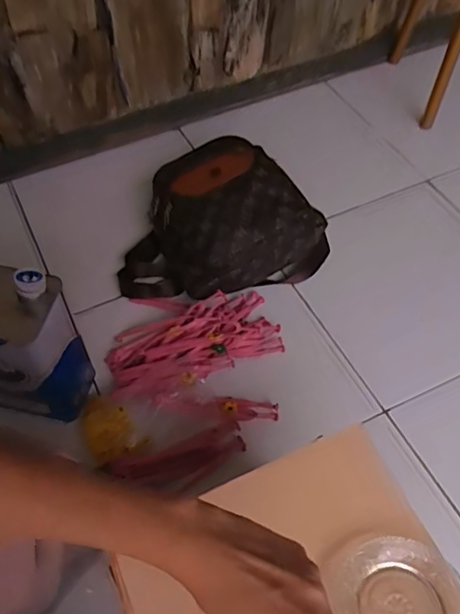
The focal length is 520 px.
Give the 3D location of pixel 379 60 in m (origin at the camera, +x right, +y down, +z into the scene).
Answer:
(0.349, -0.578, 1.292)

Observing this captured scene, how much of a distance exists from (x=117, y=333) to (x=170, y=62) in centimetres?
58.4

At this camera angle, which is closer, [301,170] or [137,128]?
[137,128]

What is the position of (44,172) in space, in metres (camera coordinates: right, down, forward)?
(-0.385, -0.277, 1.064)

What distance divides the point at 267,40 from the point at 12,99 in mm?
540

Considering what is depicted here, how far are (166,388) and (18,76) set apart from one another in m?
0.634

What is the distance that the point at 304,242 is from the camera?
0.884 meters

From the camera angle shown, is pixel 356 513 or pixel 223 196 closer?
pixel 356 513

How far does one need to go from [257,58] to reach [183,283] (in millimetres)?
569

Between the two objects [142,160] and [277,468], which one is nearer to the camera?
[277,468]

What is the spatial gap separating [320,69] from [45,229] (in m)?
0.727

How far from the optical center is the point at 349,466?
504mm

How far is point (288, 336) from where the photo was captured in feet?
2.899

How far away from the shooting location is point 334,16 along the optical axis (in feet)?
3.841

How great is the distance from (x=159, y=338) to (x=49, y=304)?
22.2 cm

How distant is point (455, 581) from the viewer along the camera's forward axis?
17.55 inches

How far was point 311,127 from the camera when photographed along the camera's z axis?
1.265 meters

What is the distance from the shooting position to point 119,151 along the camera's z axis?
3.669ft

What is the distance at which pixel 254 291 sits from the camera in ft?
3.005

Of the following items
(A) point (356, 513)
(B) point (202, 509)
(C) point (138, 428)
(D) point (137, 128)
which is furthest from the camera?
(D) point (137, 128)

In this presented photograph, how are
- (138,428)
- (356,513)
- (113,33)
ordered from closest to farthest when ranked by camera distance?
1. (356,513)
2. (138,428)
3. (113,33)

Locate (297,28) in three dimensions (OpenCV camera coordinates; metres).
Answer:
(0.141, -0.591, 1.159)

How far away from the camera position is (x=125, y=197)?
3.765ft
